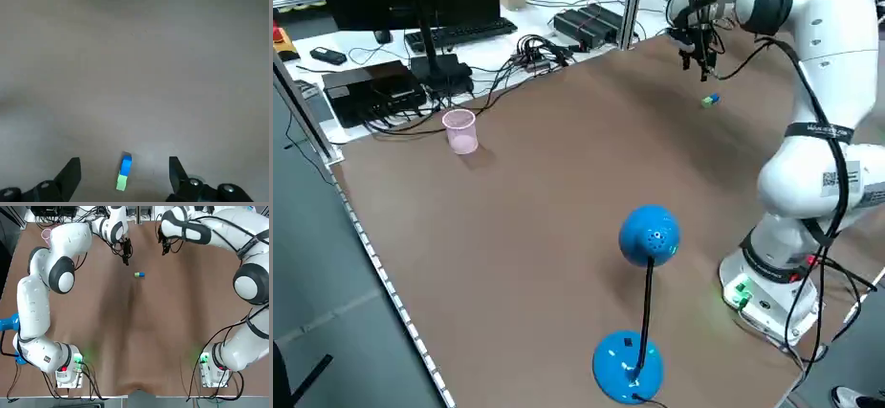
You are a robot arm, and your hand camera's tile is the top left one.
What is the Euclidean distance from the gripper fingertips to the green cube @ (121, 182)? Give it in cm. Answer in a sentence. Measured at the fingertips, my distance to the green cube @ (121, 182) is 26.2 cm.
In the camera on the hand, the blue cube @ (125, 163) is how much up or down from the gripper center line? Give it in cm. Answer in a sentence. In the wrist camera image, the vertical offset of the blue cube @ (125, 163) from the gripper's pointing line is 10.8 cm down.
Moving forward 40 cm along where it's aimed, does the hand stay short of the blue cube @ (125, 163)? no
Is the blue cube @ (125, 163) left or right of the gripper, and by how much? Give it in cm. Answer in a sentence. Measured sideways from the fingers, the position of the blue cube @ (125, 163) is 1.4 cm left.
